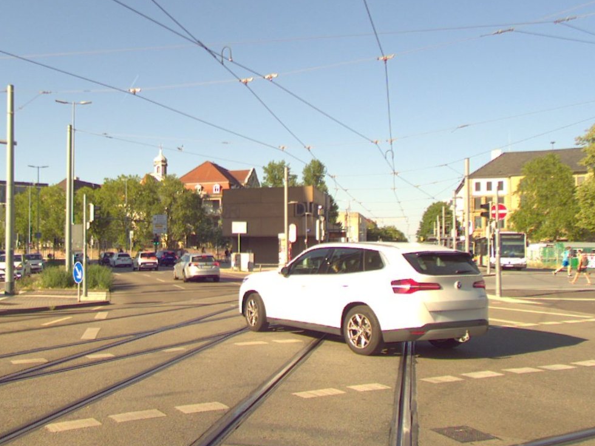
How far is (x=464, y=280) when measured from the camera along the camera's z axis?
8.45 m

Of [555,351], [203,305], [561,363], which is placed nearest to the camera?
[561,363]

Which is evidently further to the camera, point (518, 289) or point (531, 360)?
point (531, 360)

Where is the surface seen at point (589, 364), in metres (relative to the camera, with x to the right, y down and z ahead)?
(3.99, 1.94, 9.43)

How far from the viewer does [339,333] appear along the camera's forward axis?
9.53m

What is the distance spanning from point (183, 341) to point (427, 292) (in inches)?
178

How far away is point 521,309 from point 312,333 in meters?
3.01

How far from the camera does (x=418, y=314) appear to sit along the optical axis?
835 cm

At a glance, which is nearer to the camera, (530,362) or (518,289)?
(518,289)

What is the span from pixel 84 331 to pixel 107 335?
0.82 metres

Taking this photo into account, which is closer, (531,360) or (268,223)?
(531,360)

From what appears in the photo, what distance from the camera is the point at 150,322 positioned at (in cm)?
1360

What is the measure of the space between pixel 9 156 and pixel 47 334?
36.2 ft

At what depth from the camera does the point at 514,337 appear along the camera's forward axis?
28.7ft

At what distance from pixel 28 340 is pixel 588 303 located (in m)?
18.5

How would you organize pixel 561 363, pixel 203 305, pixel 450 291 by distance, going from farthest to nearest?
pixel 203 305, pixel 561 363, pixel 450 291

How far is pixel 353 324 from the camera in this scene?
9.30 m

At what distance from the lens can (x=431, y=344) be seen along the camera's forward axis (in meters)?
8.32

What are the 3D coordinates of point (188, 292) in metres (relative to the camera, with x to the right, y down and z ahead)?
(-5.01, 3.09, 27.48)

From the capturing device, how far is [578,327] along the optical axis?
1390 centimetres

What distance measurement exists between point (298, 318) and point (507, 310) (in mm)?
3178

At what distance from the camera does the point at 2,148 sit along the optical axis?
64.9ft

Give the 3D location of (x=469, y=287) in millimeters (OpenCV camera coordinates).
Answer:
(2133, 819, 8363)
